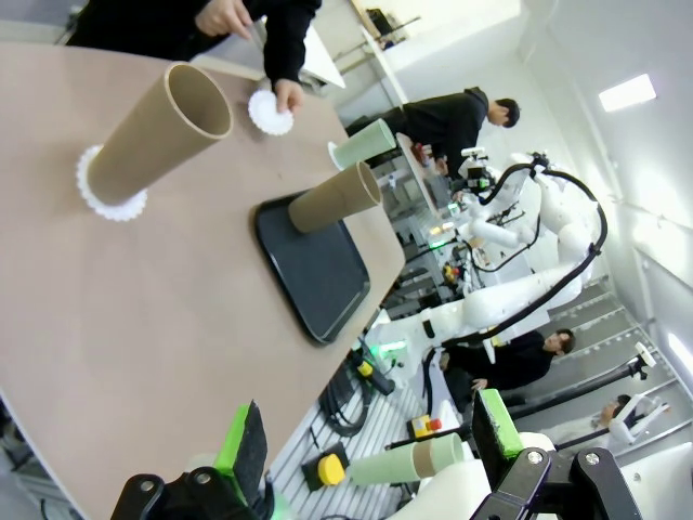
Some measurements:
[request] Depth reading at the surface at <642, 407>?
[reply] about 111.8 cm
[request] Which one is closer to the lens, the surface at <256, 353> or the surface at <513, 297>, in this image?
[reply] the surface at <256, 353>
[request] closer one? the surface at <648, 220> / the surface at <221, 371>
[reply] the surface at <221, 371>
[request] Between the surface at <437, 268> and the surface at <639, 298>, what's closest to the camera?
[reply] the surface at <437, 268>
